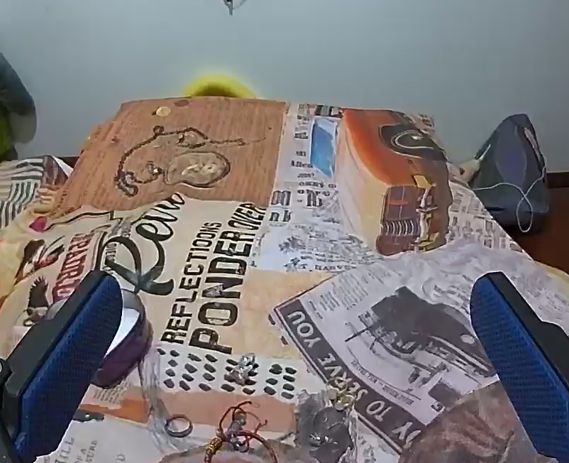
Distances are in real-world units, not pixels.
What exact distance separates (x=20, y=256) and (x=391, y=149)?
71.1 cm

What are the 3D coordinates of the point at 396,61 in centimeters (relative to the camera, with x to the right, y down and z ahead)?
(42.4, -62.7, 151.5)

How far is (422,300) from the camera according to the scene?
442 mm

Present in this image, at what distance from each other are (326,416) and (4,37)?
1.98m

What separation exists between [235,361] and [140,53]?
149.8cm

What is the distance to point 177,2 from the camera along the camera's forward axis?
1.44 metres

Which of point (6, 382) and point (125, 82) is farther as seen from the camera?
point (125, 82)

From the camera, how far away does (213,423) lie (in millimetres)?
335

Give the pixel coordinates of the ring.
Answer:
(179, 427)

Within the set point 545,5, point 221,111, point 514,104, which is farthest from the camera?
point 514,104

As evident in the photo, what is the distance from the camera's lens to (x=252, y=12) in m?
1.45

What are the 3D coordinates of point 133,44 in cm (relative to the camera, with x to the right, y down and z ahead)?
(-59.9, -71.2, 153.1)

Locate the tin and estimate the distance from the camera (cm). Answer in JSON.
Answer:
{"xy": [133, 341], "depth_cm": 37.9}

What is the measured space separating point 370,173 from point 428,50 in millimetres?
966

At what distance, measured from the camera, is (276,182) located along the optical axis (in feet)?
2.54

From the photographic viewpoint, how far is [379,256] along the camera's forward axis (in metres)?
0.52

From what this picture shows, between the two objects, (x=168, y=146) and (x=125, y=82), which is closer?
(x=168, y=146)

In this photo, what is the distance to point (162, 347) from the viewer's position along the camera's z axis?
403mm

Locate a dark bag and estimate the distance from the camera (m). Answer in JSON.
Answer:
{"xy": [515, 172], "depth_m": 1.433}

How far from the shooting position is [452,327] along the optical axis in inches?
14.63
